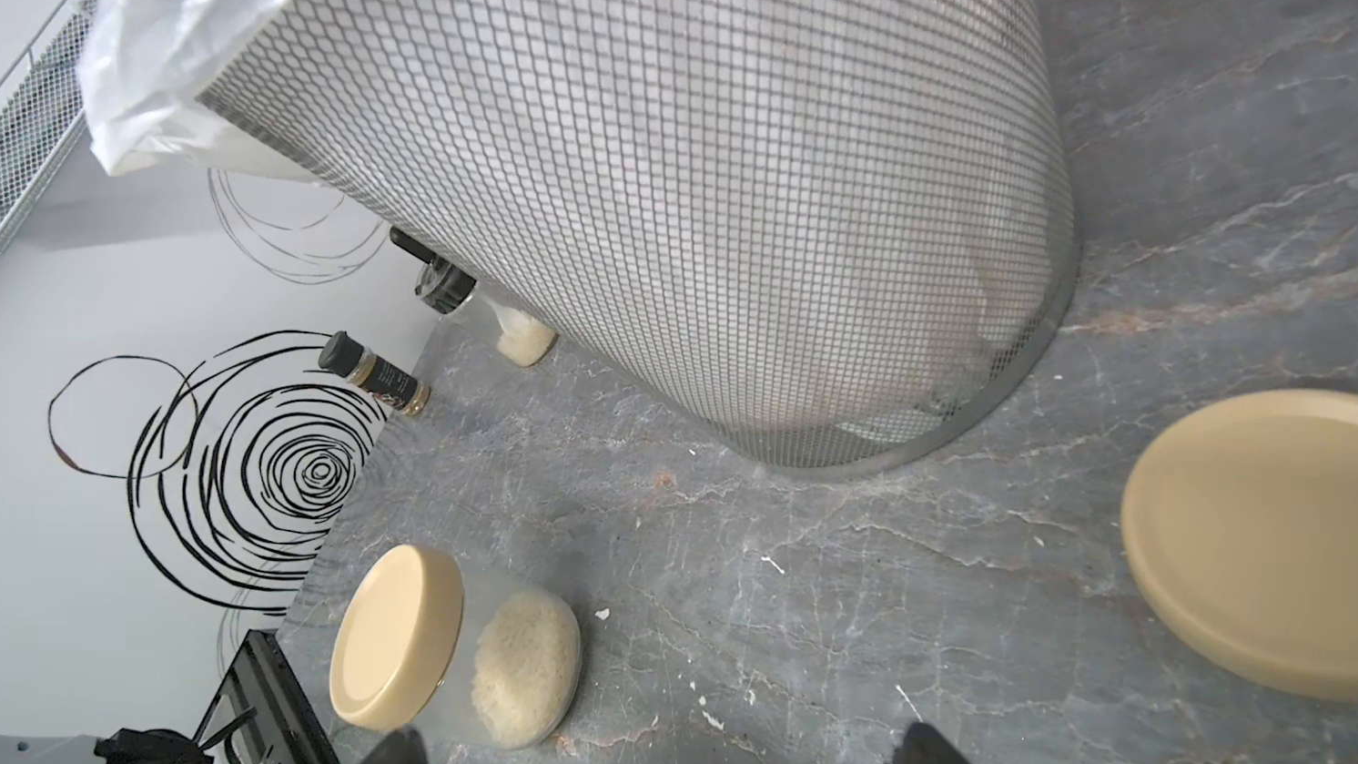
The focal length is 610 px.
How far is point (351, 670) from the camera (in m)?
0.305
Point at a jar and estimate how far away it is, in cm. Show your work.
Location: (457, 650)
Opposite edges: (342, 623), (576, 682)
Apparent span = sqrt((576 - 342)^2 + (682 - 623)^2) = 241 px
Physical span ≈ 12.8 cm
Depth = focal length * physical span / apparent span = 610 * 12.8 / 241 = 32.4 cm
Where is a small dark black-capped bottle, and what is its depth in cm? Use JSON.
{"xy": [397, 389], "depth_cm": 65.3}
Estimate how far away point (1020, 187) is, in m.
0.221
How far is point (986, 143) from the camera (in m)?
0.198
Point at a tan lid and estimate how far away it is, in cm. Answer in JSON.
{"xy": [1325, 533], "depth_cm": 17.3}
